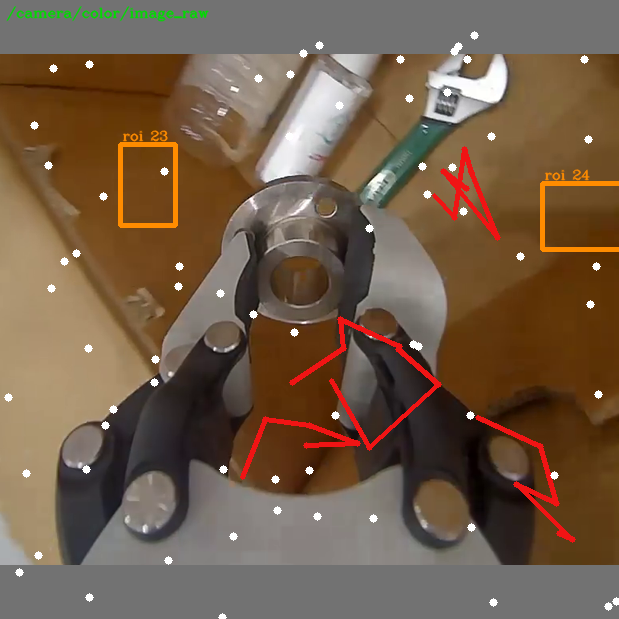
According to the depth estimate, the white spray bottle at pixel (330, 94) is 21.5 centimeters from the camera.
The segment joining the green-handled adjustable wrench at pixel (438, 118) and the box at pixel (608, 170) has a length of 9.5 centimeters.
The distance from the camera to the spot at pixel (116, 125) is 24.6 centimeters.
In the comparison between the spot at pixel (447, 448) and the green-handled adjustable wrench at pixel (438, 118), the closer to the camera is the spot at pixel (447, 448).
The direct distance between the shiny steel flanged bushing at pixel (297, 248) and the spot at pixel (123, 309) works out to 12.3 centimeters.
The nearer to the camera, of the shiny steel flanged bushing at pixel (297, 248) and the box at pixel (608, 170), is the shiny steel flanged bushing.
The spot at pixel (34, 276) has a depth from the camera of 20.2 centimeters.
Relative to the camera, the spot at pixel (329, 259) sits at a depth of 11.9 centimeters.
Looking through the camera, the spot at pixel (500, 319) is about 21.5 centimeters away.
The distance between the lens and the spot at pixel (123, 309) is 19.7 centimeters.
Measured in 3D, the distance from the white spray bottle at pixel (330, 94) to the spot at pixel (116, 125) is 15.0 centimeters.
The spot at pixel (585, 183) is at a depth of 19.5 centimeters.
